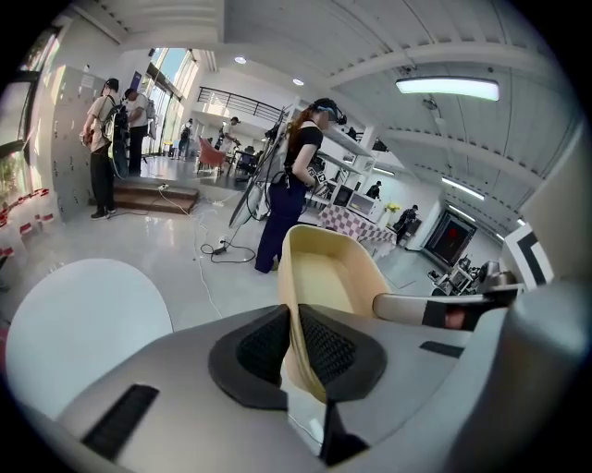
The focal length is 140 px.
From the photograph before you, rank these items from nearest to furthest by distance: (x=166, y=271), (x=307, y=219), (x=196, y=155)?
(x=166, y=271) < (x=307, y=219) < (x=196, y=155)

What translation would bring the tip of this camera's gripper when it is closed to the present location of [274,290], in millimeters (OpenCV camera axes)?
(-157, 400, 1039)

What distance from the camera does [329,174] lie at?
469.8 cm

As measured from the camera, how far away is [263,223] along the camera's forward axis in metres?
2.22

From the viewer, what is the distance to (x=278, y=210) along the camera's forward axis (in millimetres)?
960

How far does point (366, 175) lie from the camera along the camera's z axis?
2434 millimetres

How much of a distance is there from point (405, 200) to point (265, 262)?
5.80 meters

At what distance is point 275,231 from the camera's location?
1044 millimetres

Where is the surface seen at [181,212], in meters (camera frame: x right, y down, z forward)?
(-1.501, -0.342, 1.605)

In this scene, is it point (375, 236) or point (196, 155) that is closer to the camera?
point (375, 236)

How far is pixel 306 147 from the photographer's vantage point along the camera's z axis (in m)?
0.76

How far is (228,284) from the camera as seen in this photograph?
1.04 m

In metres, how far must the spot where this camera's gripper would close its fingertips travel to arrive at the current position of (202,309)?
1.01

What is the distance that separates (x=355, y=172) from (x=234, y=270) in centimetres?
280.5

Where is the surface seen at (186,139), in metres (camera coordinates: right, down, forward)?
(-3.503, -3.305, 3.395)

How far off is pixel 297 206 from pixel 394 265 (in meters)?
3.10

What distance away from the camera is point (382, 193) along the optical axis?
16.380 feet

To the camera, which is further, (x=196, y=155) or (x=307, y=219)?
(x=196, y=155)

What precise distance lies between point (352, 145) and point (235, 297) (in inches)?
114.51

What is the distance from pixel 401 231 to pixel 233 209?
5219 millimetres

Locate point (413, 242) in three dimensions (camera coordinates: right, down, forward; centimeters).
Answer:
(448.6, 17.0, 416.1)

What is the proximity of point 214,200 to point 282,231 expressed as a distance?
74.17 inches

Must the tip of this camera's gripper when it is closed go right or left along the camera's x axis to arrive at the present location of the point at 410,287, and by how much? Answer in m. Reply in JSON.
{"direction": "right", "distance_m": 2.300}

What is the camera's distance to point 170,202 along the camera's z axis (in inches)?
61.75

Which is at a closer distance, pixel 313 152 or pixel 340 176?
pixel 313 152

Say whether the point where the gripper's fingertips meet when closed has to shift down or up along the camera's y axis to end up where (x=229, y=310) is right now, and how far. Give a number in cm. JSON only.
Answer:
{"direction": "down", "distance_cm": 45.5}

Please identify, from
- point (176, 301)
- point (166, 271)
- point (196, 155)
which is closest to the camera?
point (176, 301)
